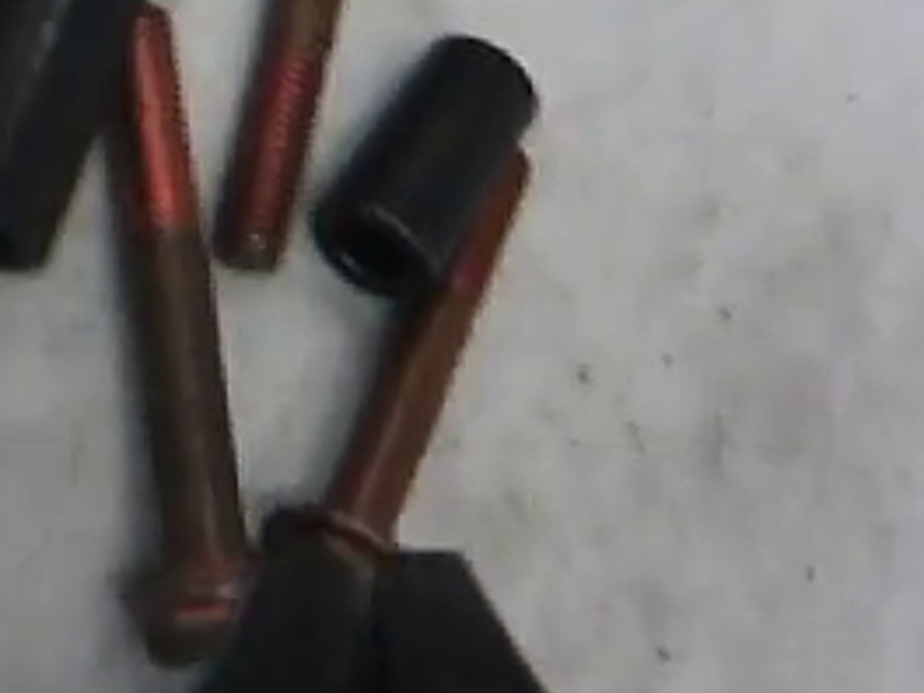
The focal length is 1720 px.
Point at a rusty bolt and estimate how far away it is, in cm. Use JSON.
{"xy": [183, 603], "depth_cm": 19.2}
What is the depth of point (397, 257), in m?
0.222
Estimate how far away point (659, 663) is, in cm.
26.7
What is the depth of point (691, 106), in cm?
28.9
